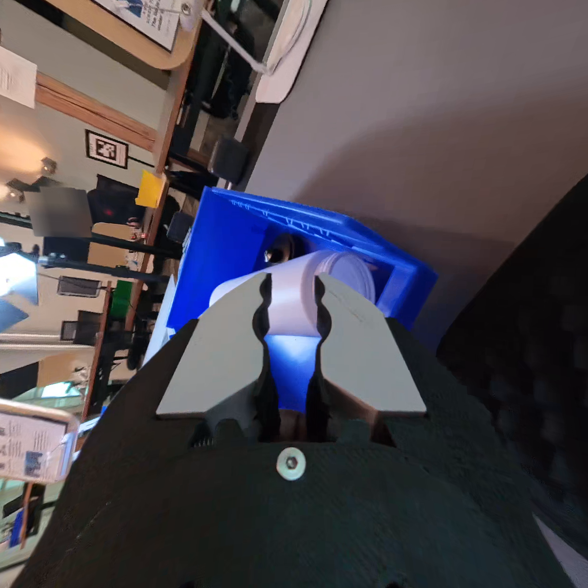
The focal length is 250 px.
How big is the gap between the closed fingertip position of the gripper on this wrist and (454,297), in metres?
0.112

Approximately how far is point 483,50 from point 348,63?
17.3 cm

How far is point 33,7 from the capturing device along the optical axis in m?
4.104

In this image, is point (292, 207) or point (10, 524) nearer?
point (292, 207)

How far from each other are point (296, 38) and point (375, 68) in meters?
0.242

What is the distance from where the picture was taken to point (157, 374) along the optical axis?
7.2 cm

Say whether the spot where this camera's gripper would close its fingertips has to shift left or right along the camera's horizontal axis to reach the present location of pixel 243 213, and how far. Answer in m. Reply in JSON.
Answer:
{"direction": "left", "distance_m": 0.072}

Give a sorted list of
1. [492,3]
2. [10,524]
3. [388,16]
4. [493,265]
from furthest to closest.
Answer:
[10,524], [388,16], [492,3], [493,265]

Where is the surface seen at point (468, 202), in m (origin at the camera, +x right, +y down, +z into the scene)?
(0.121, -0.063, 0.171)

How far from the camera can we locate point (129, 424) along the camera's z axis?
6.0cm

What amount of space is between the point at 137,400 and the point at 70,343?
6.411 meters

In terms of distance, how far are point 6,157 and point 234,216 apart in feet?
23.260

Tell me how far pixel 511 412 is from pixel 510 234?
0.101 m

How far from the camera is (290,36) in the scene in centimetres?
41.6

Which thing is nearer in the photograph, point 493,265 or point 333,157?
point 493,265

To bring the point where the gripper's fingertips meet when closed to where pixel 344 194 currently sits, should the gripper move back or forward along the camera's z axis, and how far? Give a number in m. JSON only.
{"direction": "forward", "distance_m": 0.124}

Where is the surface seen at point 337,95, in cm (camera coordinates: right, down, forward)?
(5.4, -24.5, 30.5)

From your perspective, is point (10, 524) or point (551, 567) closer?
point (551, 567)

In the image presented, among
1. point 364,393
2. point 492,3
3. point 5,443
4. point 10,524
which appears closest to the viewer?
point 364,393

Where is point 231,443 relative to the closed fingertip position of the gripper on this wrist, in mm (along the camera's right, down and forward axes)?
(-13, 43, -88)

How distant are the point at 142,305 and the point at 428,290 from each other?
87.37 inches

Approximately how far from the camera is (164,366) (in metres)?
0.075

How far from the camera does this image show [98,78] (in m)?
4.689

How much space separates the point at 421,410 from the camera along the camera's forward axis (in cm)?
6.3

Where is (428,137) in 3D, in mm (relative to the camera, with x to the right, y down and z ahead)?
(110, -128, 202)

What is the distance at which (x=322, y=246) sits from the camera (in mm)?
274

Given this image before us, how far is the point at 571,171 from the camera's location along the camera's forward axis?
133 millimetres
